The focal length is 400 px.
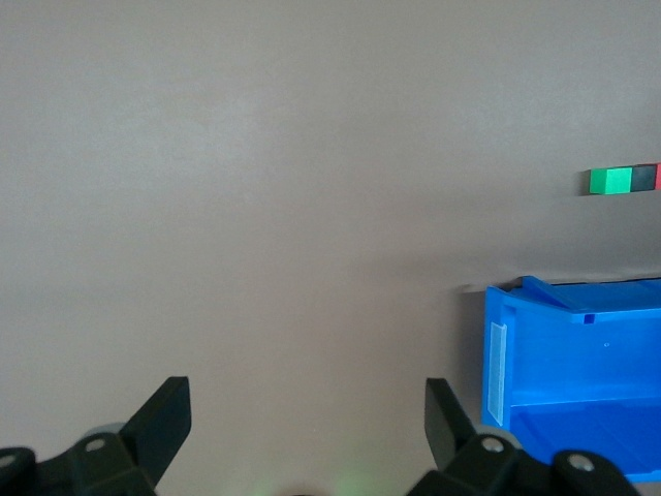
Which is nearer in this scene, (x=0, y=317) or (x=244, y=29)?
(x=244, y=29)

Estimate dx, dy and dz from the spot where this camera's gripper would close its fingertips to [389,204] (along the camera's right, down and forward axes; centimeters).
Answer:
(9.2, -13.2, 41.8)

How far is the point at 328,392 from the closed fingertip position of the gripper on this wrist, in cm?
50.6

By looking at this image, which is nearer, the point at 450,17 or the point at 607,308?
the point at 607,308

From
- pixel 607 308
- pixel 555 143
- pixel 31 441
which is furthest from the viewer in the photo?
pixel 31 441

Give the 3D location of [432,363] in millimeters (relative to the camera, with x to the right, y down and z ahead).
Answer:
(157, 176, 635)

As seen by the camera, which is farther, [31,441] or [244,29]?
[31,441]

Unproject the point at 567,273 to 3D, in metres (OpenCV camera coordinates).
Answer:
(0.356, 0.032, 0.605)

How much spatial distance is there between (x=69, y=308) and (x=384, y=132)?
54.4cm

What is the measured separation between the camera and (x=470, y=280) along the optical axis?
0.607 m

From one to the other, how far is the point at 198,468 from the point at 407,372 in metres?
0.389

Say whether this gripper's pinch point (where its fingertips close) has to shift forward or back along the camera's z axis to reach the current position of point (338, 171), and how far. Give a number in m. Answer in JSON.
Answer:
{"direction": "forward", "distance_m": 0.408}

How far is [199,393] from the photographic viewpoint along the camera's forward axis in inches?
25.29

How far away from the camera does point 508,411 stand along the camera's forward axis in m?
0.574

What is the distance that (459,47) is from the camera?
0.538m

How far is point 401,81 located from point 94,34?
417 millimetres

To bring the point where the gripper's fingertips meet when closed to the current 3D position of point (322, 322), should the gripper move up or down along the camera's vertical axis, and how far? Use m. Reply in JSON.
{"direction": "down", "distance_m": 0.047}

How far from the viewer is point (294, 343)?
2.053 ft

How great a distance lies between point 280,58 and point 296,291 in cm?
33.0

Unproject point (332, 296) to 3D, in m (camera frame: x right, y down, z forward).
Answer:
(-0.002, 0.066, 0.611)

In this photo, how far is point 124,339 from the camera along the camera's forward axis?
0.623 metres

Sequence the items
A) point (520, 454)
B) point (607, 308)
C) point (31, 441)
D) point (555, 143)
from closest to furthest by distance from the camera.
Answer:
1. point (520, 454)
2. point (607, 308)
3. point (555, 143)
4. point (31, 441)

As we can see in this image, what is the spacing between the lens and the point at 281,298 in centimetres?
61.1

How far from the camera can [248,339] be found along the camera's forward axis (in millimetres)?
624

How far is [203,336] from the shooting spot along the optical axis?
0.623 m

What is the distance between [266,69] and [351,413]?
1.763 ft

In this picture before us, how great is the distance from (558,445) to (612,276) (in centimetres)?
26.6
